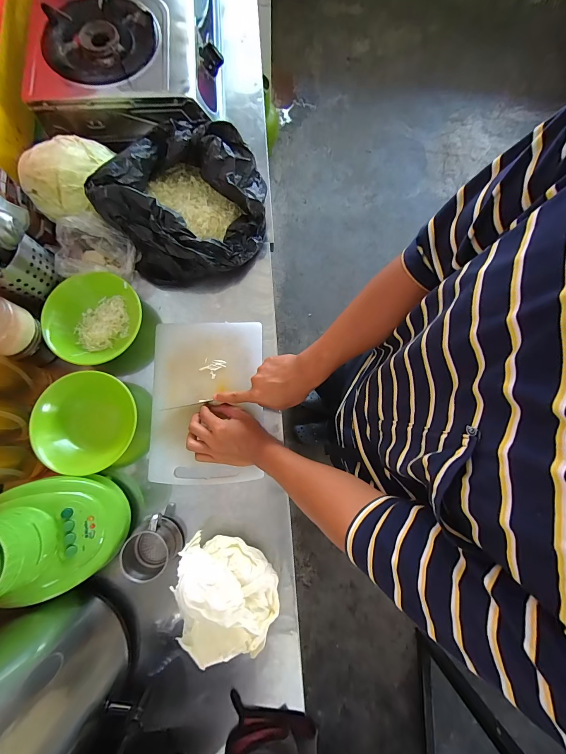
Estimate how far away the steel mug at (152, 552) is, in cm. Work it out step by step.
Edge pixels: (124, 574), (180, 523)
Physical size ≈ 13.0 cm
Size in pixels = sqrt((180 - 124)^2 + (574 - 523)^2) = 76 px
Focal length ≈ 300 px
Depth = focal length * physical size / size in pixels = 300 * 13.0 / 76 = 51.3 cm
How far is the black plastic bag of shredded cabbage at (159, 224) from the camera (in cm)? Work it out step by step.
Edge pixels: (143, 136), (236, 272)
Physical size ≈ 31.5 cm
Size in pixels = sqrt((236 - 143)^2 + (272 - 136)^2) = 165 px
Depth = focal length * physical size / size in pixels = 300 * 31.5 / 165 = 57.3 cm
